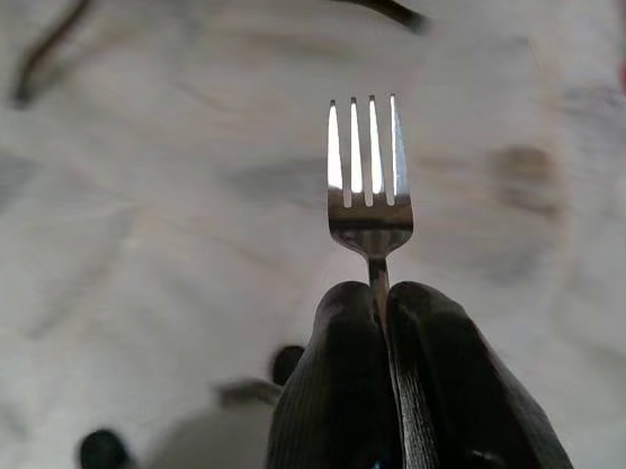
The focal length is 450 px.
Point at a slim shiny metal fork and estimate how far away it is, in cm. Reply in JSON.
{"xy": [375, 230], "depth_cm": 11.6}
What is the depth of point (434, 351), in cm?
6.6
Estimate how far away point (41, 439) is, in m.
0.637
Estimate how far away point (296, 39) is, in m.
0.767
